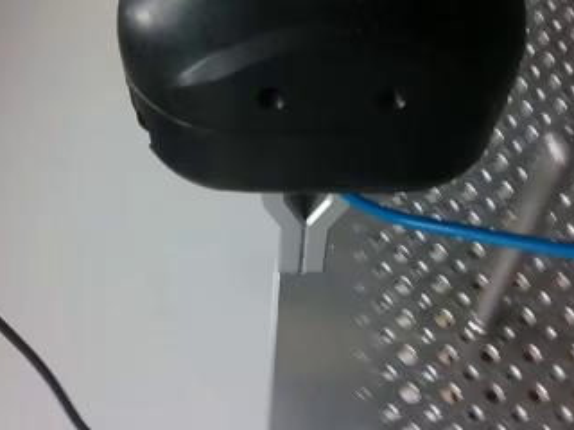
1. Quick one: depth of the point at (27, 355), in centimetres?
roughly 24.1 cm
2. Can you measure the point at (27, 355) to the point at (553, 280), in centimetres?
roughly 26.6 cm
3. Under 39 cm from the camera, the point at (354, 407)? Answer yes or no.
yes
